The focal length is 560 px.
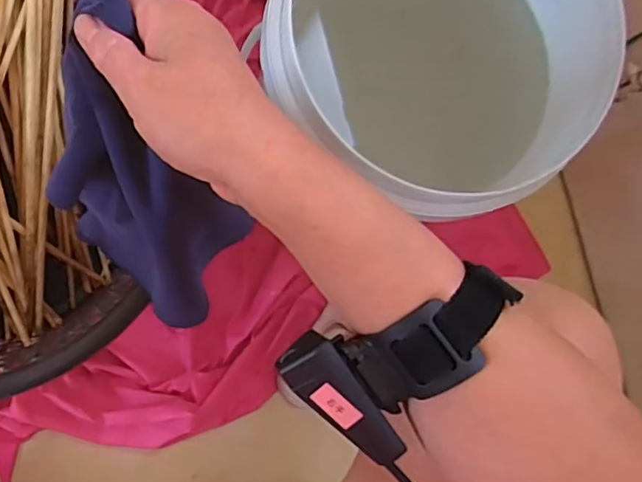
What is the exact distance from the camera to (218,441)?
0.698m

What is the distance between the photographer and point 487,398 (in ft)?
0.841

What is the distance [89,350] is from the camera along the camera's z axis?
17.99 inches

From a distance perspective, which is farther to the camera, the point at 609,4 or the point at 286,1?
the point at 609,4

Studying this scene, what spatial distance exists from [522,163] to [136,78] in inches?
17.23

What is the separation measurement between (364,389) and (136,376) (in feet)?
1.573

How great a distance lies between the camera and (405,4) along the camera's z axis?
676mm

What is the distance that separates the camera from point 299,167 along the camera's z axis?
24.4 centimetres

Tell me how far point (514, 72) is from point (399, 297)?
440 mm

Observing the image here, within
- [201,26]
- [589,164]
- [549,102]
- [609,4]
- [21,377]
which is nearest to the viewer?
[201,26]

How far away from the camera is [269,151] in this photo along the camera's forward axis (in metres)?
0.241

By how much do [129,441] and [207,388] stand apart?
0.386 ft

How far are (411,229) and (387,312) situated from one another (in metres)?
0.037

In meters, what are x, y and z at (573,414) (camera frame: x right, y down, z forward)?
(0.100, 0.073, 0.258)

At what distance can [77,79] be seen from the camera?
0.267m

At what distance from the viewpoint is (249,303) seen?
713 mm

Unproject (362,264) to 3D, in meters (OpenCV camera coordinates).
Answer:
(0.016, 0.011, 0.250)

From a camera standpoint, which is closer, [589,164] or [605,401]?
[605,401]

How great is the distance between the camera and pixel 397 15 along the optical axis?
68.5 centimetres

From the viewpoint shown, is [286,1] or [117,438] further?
[117,438]

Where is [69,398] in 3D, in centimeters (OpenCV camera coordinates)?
(-30.3, 19.2, 61.8)

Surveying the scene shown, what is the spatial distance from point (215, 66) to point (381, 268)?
11.2 cm

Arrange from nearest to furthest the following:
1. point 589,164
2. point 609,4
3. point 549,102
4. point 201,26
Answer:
point 201,26 → point 609,4 → point 549,102 → point 589,164
